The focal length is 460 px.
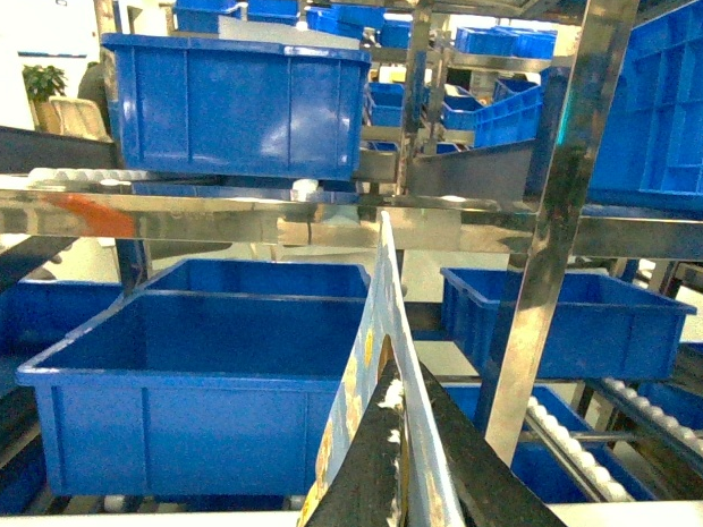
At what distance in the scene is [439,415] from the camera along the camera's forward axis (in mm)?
77

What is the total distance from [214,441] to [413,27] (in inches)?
34.15

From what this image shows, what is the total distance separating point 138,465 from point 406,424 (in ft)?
1.847

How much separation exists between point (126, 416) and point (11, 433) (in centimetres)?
29.9

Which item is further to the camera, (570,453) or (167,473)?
(570,453)

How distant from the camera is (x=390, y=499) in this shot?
0.062 metres

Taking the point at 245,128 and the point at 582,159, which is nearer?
the point at 582,159

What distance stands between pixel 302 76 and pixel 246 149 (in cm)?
12.2

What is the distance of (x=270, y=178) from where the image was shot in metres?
0.664

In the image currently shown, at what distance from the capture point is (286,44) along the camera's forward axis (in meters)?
0.599

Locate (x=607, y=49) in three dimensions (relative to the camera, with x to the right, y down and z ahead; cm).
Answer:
(18.8, -15.8, 33.3)

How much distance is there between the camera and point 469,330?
993mm

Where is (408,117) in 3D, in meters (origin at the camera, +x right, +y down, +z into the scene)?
(0.123, -0.315, 0.986)

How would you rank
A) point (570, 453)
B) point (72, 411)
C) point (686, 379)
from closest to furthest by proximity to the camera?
point (72, 411), point (570, 453), point (686, 379)

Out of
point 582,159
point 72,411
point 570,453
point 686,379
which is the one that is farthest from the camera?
point 686,379

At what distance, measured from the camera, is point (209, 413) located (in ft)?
1.749

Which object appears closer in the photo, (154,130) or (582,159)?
(582,159)

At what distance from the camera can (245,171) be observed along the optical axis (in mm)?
641

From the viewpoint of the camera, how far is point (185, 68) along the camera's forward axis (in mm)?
601

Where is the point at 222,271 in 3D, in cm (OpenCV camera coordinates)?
(-31.4, 2.0, 112.3)

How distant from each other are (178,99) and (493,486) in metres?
0.652

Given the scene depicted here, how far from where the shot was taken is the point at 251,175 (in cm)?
64.4

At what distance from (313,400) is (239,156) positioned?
34.2 cm
